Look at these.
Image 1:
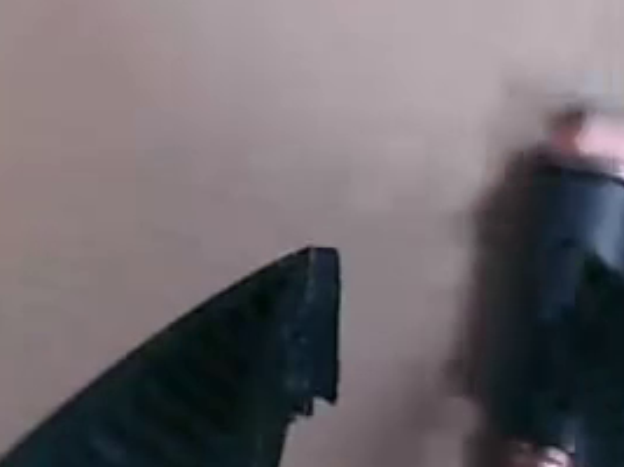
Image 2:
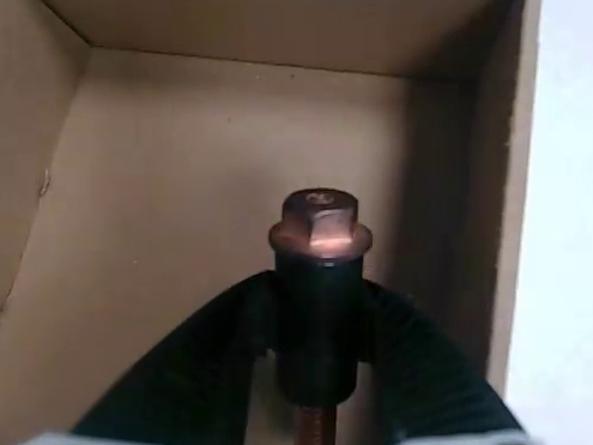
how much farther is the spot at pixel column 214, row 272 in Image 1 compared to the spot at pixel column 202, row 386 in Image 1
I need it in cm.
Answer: 5.6
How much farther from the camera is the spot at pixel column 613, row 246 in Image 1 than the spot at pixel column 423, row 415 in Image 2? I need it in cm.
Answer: 6.3
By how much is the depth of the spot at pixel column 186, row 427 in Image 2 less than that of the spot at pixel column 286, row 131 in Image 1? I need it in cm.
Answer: 8.2
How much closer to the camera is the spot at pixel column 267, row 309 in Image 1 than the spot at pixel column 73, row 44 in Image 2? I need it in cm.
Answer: 7.8
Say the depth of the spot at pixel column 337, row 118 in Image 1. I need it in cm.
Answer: 16.6
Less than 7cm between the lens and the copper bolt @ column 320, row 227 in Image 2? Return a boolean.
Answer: false
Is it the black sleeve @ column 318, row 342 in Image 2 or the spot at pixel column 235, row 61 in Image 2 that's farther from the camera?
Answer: spot at pixel column 235, row 61 in Image 2
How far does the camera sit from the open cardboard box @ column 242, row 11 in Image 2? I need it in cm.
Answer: 16.5
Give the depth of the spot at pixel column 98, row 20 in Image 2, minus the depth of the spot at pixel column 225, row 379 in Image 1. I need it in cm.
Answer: 7.7
